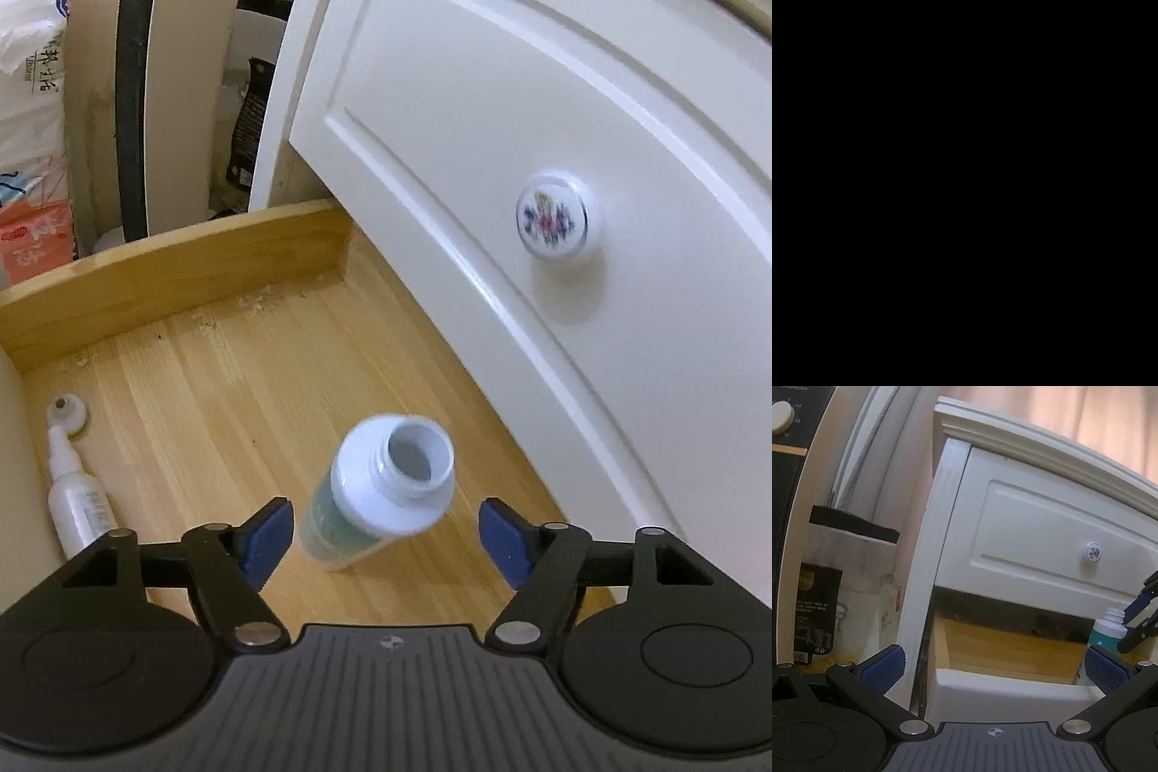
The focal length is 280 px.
Judging by eye, point (886, 541) is 44.1 centimetres from the camera.
Of point (800, 446) and the white nightstand at pixel (1031, 522), the shallower in depth is point (800, 446).
Point (1087, 510) has a depth from the camera of 35.1 centimetres.
The z-distance from the camera to point (1053, 705) is 12.7 centimetres.
